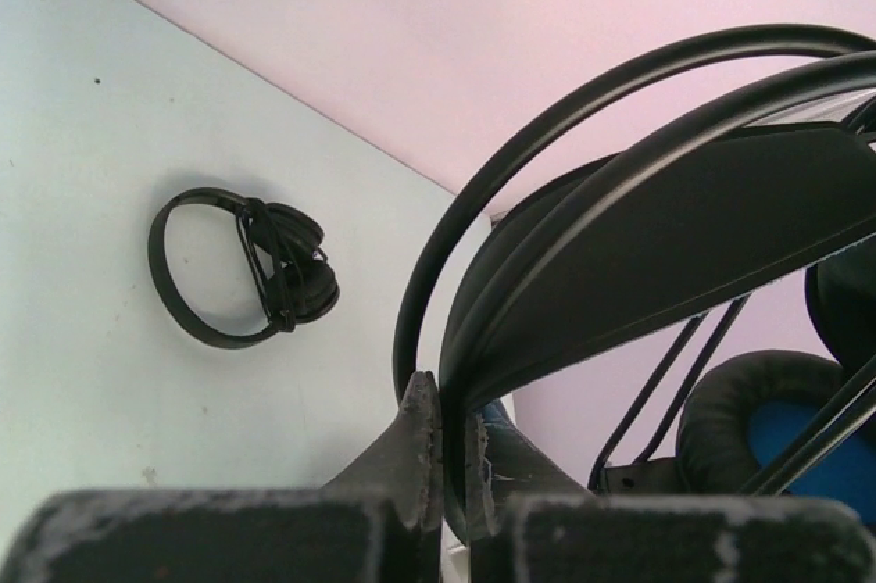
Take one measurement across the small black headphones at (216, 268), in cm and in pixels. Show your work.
Physical size ≈ 16.3 cm
Edges: (156, 285), (323, 239)
Apparent size = √((323 - 156)² + (285 - 239)²) = 173 px
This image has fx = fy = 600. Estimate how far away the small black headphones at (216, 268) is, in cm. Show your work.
Distance from the camera = focal length × physical size / apparent size = 600 × 16.3 / 173 = 56.5 cm
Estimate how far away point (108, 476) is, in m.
0.437
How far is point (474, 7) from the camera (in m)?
0.616
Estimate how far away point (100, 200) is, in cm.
48.2
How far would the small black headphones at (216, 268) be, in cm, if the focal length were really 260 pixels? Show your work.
Distance from the camera = focal length × physical size / apparent size = 260 × 16.3 / 173 = 24.5 cm
